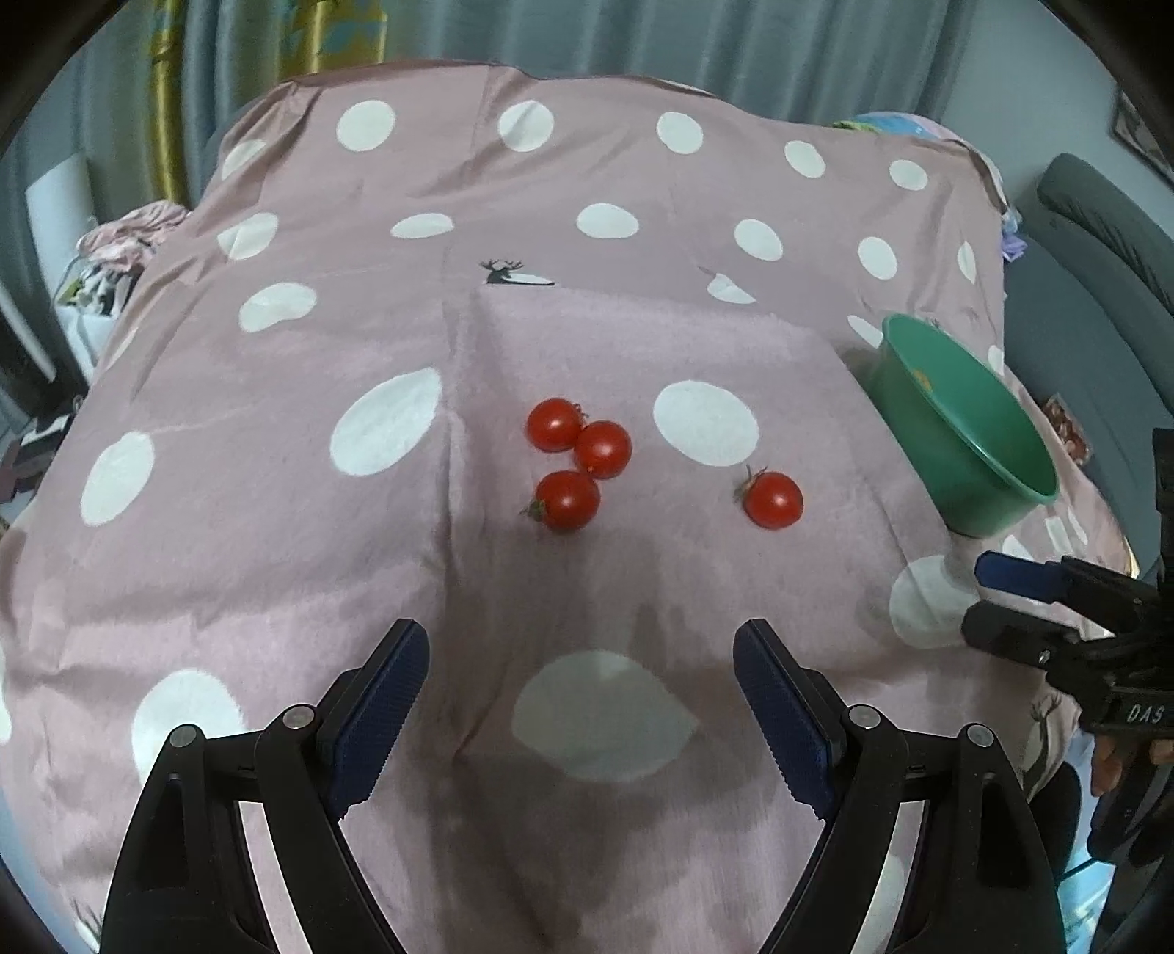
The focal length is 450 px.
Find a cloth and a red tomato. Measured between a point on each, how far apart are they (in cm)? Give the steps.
Cloth: pixel (295, 459), depth ~ 19.9 cm
Red tomato: pixel (605, 445), depth ~ 21.8 cm
Offset in the image plane ~ 16.0 cm
Depth offset = 21.8 - 19.9 = 1.9 cm
Straight-line distance = sqrt(offset in the image plane**2 + depth offset**2) = sqrt(16.0**2 + 1.9**2) = 16.1 cm
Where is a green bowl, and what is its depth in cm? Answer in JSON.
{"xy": [915, 389], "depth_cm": 22.8}
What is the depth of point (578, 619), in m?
0.18
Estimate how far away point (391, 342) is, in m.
0.25
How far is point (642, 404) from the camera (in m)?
0.27
